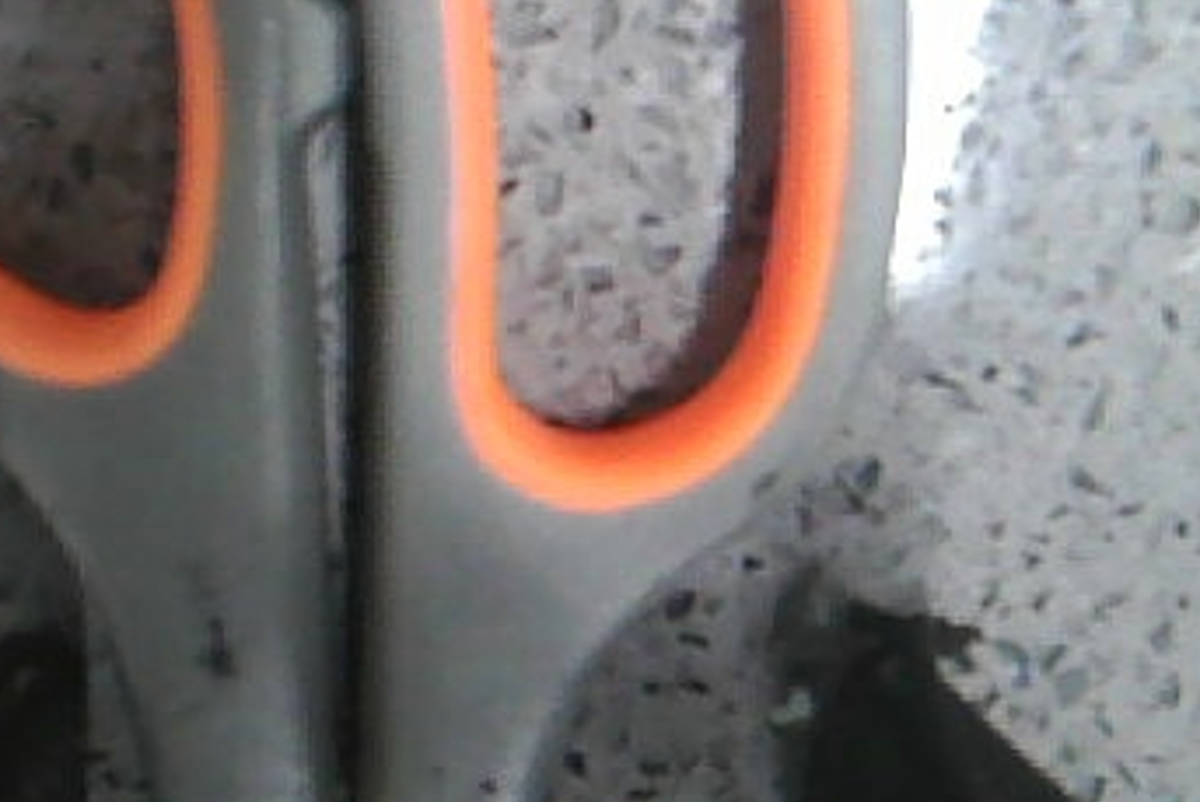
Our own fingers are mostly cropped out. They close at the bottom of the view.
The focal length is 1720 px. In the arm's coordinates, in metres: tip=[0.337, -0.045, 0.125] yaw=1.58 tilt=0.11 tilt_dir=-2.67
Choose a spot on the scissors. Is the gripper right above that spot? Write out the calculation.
Scissors: at (348, 733)
Where the gripper would land: (448, 768)
Error right in the image: about -0.007 m
Error up in the image: about 0.001 m
Image right, in the arm's axes = (cos(yaw), sin(yaw)) = (cos(1.58), sin(1.58)) = (-0.009, 1.000)
Image up, in the arm's axes = (-sin(yaw), cos(yaw)) = (-1.000, -0.009)
Move = error right * image right + error up * image up = -0.007 * (-0.009, 1.000) + 0.001 * (-1.000, -0.009) = (-0.001, -0.007) m
Target = tip + move = (0.337, -0.045) + (-0.001, -0.007) = (0.336, -0.052) m
Distance to move = sqrt((-0.001)^2 + (-0.007)^2) = 0.007 m
Lined up (within 0.02 m)? 0.007 < 0.02, so yes
